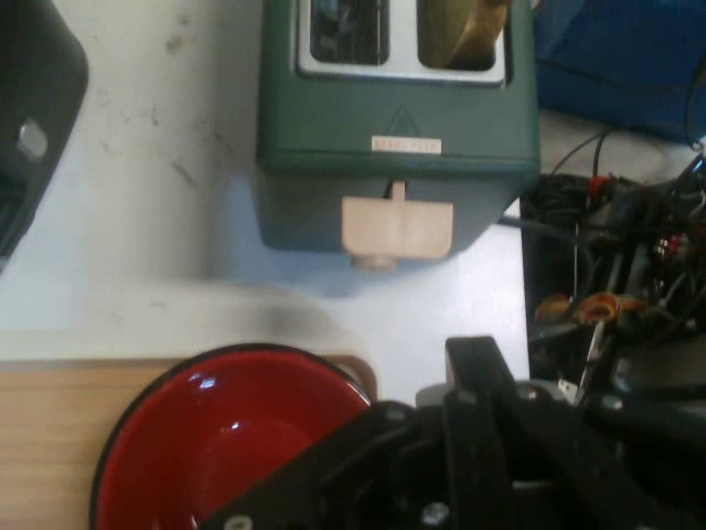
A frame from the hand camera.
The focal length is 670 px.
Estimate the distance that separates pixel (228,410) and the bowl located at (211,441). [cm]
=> Measured in 3D, the distance from pixel (228,410) to the bowl located at (211,441) is 2.2 cm.
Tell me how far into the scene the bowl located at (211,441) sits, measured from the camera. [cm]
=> In camera coordinates, the bowl located at (211,441) has a depth of 38.2 cm.
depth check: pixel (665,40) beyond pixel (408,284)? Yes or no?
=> yes
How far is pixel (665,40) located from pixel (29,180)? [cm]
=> Pixel (29,180) lies at a distance from pixel (665,40) of about 79.4 cm.
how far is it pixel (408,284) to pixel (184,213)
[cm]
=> The Euclidean distance from pixel (408,284) to pixel (184,213) measures 15.1 cm.
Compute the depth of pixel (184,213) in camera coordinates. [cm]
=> Measured from the camera, pixel (184,213) is 42.8 cm away.
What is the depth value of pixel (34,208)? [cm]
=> Measured from the camera, pixel (34,208) is 41.4 cm away.
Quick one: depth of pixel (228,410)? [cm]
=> The distance between the lens and pixel (228,410) is 37.7 cm.
